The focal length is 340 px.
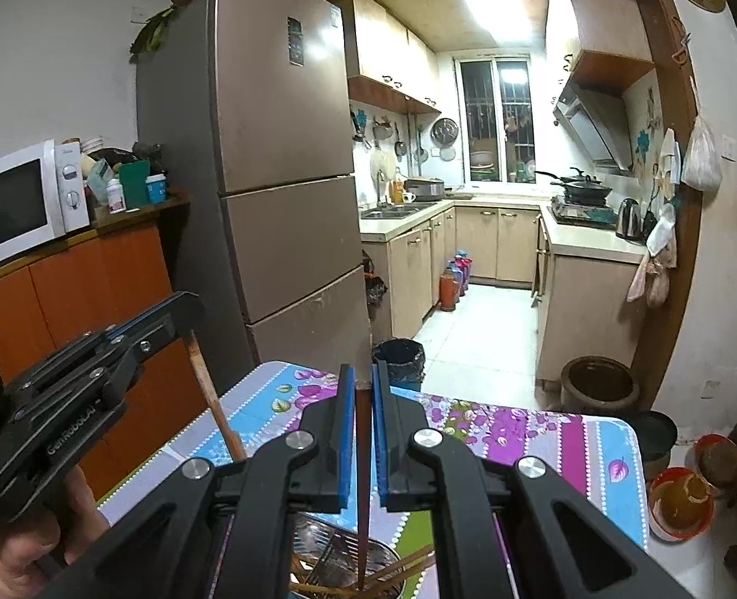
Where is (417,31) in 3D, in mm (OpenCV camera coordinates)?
(423, -2236, 2107)

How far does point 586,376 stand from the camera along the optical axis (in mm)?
1277

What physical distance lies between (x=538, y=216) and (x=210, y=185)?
2.29m

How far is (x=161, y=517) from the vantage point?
0.05 m

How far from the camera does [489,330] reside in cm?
225.3

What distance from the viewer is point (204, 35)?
58.6cm

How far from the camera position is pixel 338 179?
3.525ft

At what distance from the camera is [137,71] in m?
0.82

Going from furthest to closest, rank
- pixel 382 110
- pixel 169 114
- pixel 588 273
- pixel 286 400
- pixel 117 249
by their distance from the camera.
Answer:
pixel 382 110 → pixel 588 273 → pixel 169 114 → pixel 117 249 → pixel 286 400

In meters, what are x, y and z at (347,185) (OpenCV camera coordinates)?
(-0.073, -0.400, 1.128)

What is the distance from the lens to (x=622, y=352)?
4.164 feet

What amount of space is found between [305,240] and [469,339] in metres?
1.53

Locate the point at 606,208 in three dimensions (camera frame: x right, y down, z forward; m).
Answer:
(1.389, -0.524, 1.532)

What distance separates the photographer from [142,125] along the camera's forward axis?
35.19 inches

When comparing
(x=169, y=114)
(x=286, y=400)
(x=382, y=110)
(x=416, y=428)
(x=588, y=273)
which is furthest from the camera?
(x=382, y=110)

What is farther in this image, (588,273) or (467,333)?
(467,333)

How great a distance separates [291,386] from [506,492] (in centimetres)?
62.5

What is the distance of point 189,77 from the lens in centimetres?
67.0

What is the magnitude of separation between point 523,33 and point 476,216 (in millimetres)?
1778

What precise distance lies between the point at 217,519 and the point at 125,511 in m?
0.52

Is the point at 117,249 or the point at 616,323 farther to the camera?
the point at 616,323

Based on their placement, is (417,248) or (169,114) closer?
(169,114)

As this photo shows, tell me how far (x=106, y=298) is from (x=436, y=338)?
1.94 meters
